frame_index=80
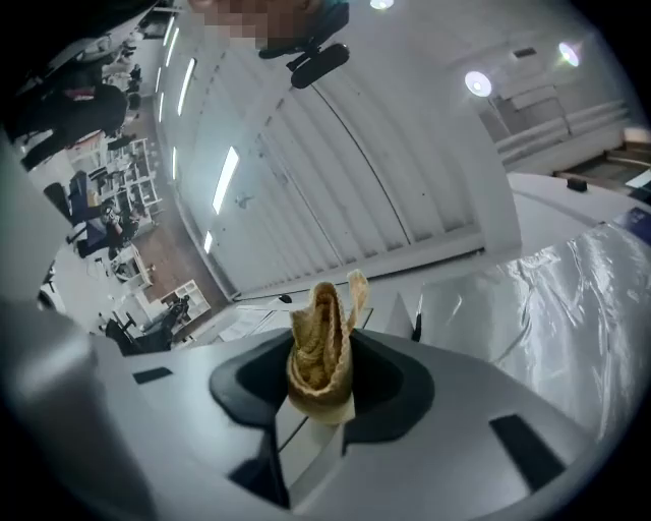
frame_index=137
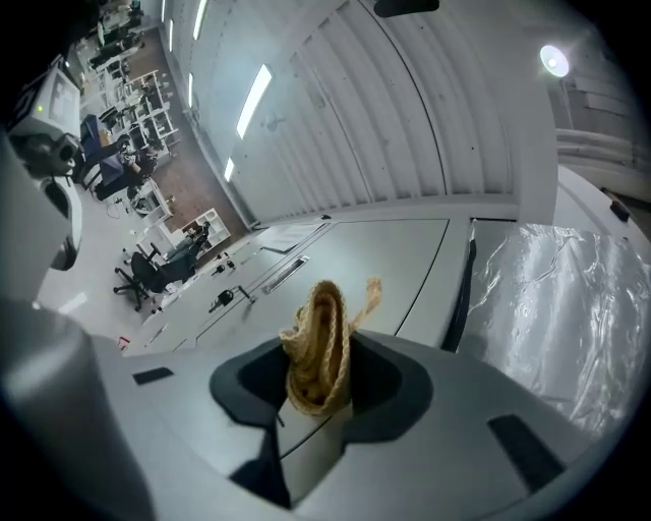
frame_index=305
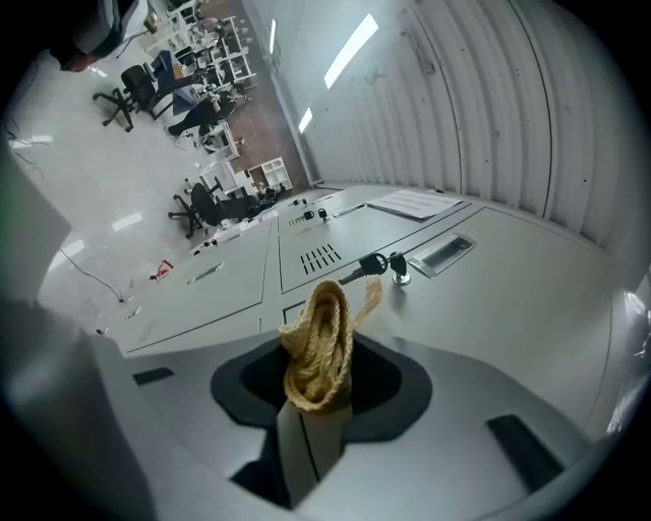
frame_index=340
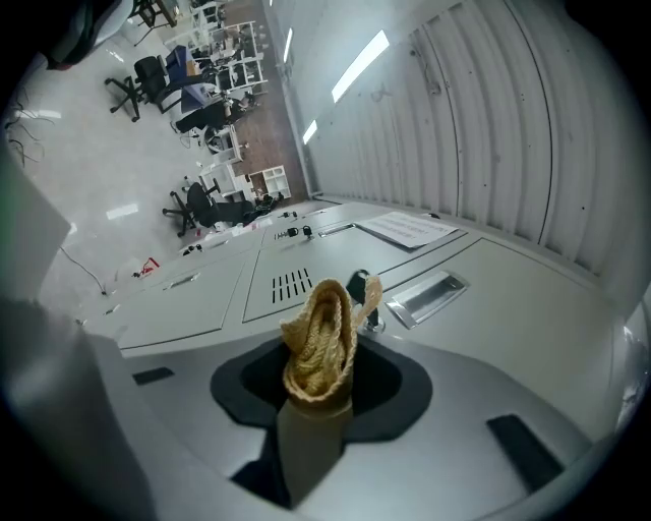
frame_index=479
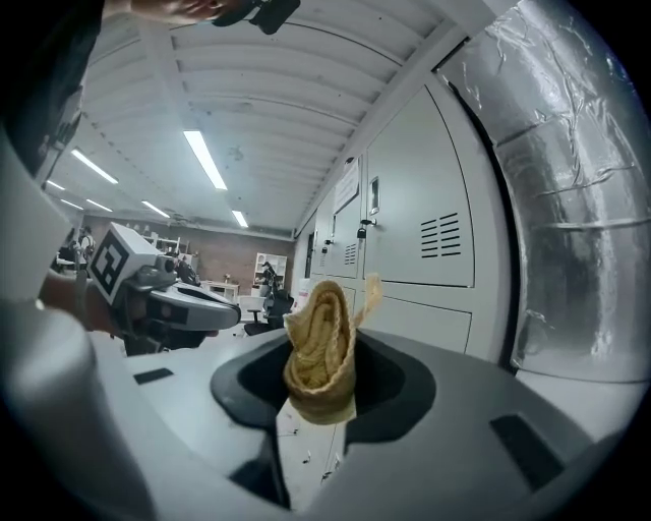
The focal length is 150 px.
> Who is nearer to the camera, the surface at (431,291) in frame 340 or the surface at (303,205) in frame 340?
The surface at (431,291) in frame 340.
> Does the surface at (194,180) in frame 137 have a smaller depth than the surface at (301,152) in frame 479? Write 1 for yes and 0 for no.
0
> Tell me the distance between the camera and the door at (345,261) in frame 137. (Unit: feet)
~0.8 ft.
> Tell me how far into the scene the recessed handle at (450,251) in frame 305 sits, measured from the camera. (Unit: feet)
~0.6 ft.
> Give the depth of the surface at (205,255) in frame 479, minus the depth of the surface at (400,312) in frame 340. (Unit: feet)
14.5 ft.
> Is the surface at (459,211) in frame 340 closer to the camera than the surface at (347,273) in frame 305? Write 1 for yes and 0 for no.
0
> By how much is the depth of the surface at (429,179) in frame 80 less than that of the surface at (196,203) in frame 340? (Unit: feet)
2.6 ft.
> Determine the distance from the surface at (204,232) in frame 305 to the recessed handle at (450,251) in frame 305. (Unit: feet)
~9.0 ft.
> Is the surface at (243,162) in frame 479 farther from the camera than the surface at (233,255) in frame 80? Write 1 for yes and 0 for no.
0
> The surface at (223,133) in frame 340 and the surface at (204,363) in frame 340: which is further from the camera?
The surface at (223,133) in frame 340.
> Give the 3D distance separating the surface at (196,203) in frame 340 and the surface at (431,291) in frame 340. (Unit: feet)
~8.2 ft.
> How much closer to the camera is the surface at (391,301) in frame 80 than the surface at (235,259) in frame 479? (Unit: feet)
15.4 ft.
